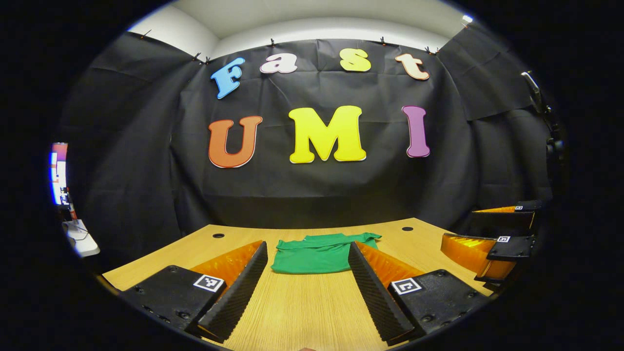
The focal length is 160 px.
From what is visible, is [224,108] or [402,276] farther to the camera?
[224,108]

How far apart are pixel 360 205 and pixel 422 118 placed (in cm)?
65.4

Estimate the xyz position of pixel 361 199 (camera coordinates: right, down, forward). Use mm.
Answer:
(235, 116, 701)

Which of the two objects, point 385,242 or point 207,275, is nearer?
point 207,275

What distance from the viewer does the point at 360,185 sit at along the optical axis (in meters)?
0.685

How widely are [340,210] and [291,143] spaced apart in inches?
16.18

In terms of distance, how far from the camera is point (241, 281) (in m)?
0.071

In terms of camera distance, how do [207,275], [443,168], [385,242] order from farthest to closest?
[443,168]
[385,242]
[207,275]

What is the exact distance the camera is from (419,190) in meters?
0.663

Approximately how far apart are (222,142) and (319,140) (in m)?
0.476

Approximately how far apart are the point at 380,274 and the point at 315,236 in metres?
0.526

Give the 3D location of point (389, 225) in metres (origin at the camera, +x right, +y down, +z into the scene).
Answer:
(0.368, 0.256, 0.643)

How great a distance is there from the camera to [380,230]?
601mm

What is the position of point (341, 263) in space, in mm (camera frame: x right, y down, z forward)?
(87, 278, 377)

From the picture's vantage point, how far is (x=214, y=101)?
661mm

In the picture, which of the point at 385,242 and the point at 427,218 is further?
the point at 427,218

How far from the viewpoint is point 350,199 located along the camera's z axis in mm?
696

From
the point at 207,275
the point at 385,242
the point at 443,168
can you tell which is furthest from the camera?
the point at 443,168

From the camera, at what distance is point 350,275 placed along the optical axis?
1.055 feet

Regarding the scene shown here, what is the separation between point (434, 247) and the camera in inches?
14.26

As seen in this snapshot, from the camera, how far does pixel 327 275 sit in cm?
32.9

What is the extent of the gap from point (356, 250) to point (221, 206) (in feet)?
2.329

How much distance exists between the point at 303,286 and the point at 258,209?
18.00 inches
